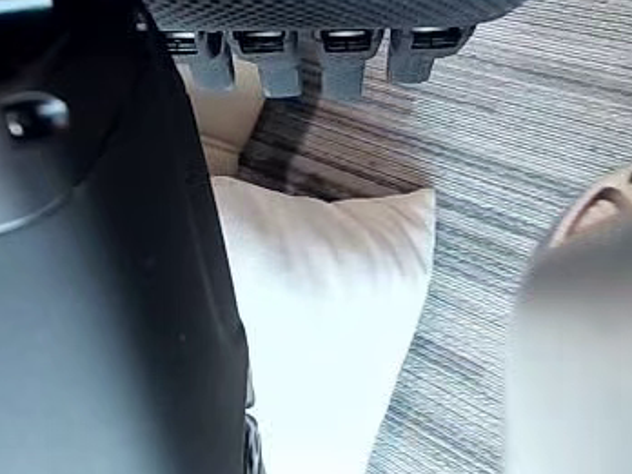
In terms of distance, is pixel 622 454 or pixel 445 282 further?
pixel 445 282

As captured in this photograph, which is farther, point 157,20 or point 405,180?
point 405,180

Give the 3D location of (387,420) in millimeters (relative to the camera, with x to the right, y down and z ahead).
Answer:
(78, 198, 637)

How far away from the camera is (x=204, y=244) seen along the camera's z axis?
0.241ft

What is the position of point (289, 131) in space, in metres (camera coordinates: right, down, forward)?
(-0.032, -0.132, 0.673)

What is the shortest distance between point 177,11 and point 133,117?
2.2 centimetres

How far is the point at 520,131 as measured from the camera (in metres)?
0.570

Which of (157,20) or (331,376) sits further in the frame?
(331,376)

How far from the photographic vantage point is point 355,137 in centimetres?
64.0

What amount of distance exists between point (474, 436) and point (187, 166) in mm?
597

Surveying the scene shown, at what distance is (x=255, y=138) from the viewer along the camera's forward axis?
2.270 ft

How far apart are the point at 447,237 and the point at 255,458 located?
0.537 m

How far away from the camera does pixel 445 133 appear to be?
0.599 meters

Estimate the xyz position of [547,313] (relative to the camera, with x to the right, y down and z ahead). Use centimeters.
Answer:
(4.5, 1.4, 11.2)

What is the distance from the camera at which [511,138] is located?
57.4 cm

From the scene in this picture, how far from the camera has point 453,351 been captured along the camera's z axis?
605 millimetres

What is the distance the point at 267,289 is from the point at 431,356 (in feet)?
0.879

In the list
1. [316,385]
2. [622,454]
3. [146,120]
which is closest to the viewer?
[146,120]

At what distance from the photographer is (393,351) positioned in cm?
56.8

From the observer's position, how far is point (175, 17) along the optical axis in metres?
0.074

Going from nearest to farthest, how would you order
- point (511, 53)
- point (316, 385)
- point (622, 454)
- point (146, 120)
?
point (146, 120) < point (622, 454) < point (316, 385) < point (511, 53)

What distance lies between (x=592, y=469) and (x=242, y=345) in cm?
6.3

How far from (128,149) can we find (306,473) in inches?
20.44
